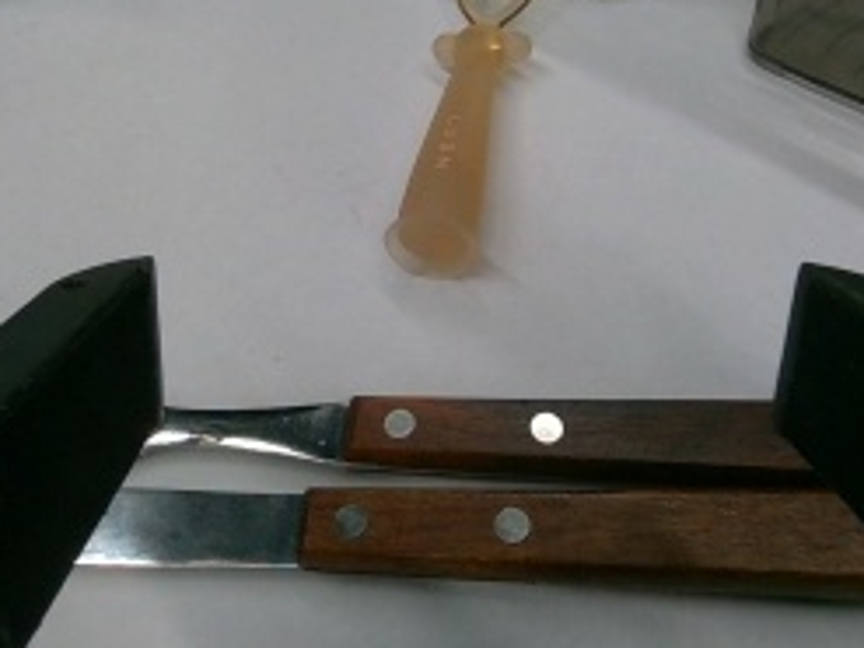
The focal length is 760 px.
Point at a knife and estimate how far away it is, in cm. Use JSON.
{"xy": [760, 544], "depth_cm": 11.9}
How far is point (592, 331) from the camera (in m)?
0.159
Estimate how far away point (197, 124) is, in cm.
21.6
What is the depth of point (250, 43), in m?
0.238
